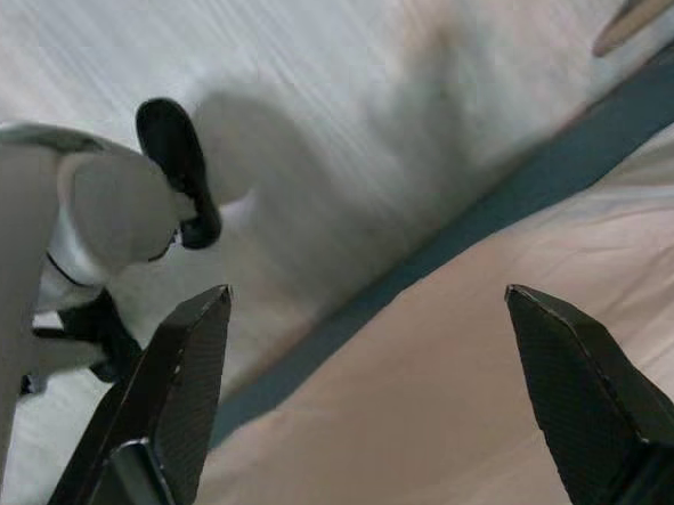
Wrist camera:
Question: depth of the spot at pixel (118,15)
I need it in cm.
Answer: Maybe 49.5 cm.

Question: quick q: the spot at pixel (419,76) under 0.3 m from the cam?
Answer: no

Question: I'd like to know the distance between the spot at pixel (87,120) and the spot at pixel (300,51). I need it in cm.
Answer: Roughly 25.2 cm.

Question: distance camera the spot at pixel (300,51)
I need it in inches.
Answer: About 20.9 in.

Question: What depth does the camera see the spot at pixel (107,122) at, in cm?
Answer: Close to 51.1 cm.

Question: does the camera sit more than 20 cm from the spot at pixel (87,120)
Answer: yes

